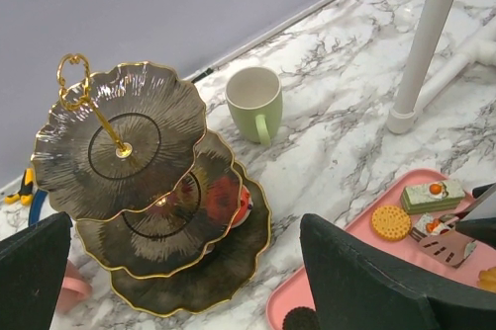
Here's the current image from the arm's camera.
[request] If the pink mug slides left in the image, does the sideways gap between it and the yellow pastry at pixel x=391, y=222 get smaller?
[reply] No.
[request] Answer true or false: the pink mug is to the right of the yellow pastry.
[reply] False.
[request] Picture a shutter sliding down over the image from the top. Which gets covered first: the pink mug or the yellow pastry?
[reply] The yellow pastry.
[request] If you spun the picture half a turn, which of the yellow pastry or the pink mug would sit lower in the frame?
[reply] The yellow pastry.
